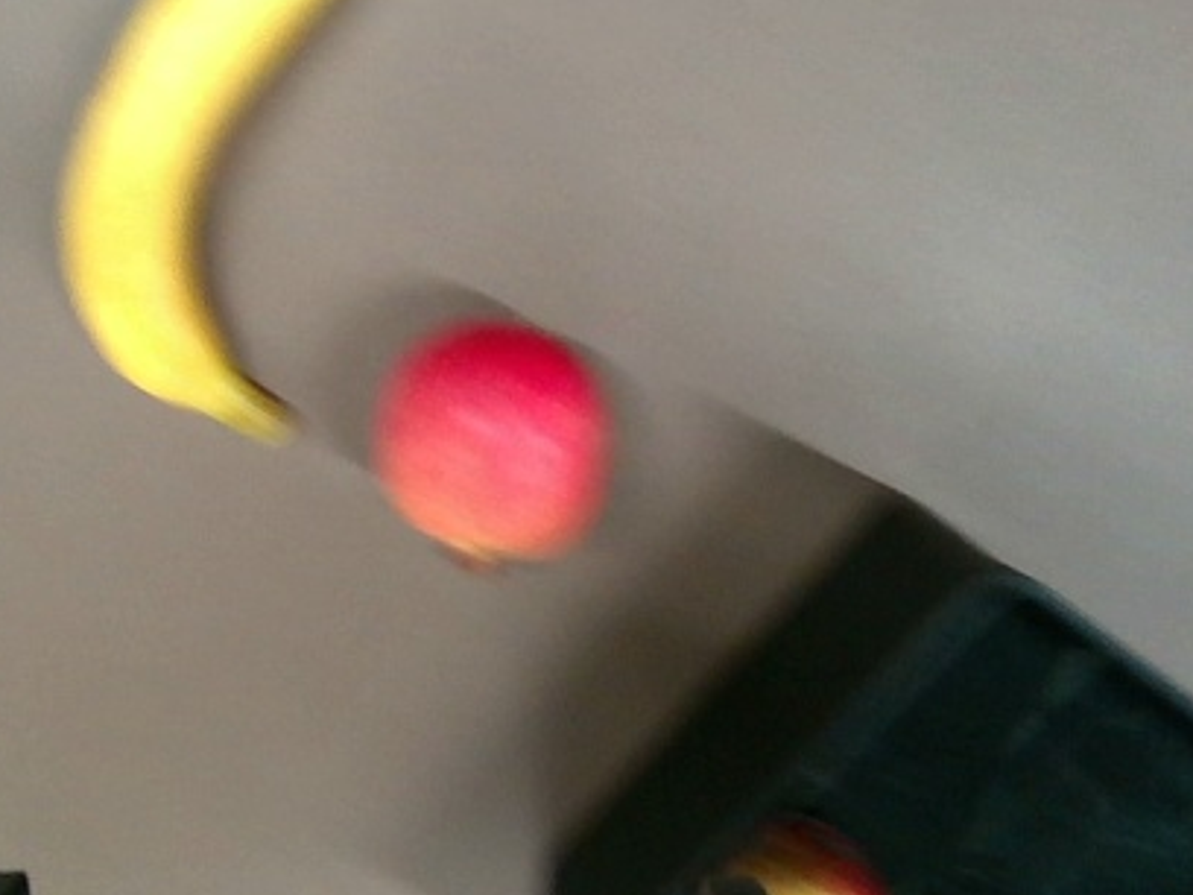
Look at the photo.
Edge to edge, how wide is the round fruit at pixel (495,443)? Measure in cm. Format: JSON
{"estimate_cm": 8}
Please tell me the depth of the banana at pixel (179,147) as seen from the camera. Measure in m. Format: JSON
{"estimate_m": 0.36}
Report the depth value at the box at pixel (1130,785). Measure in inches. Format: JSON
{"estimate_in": 18}
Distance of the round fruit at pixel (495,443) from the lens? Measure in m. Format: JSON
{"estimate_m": 0.35}
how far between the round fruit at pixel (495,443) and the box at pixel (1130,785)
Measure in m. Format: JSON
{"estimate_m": 0.31}
